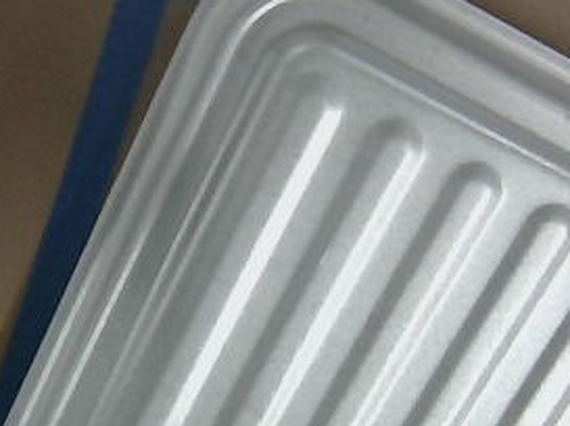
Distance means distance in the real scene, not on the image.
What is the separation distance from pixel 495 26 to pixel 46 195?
0.117m

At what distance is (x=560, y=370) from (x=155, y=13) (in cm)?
13.8

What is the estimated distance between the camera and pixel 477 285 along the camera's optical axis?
0.249 metres

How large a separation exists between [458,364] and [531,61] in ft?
0.258

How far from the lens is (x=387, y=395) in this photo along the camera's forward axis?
254 millimetres

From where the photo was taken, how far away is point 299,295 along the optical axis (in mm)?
247

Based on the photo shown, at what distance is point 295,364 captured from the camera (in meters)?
0.251

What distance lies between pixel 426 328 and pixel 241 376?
50 mm

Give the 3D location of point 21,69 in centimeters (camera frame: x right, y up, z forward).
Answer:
(-6.3, 3.4, 23.9)

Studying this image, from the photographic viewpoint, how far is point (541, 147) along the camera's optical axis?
24.3 centimetres

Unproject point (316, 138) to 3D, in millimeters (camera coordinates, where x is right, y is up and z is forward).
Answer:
(8, 18, 238)

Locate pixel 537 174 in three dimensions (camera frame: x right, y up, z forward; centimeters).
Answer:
(6.3, 1.0, 24.5)

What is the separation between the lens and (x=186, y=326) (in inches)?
9.70

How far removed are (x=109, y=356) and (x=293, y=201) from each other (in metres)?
0.061

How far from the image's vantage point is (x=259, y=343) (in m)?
0.249

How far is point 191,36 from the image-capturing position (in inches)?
9.05

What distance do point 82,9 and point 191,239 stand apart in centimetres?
6.0

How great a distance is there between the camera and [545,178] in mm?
245
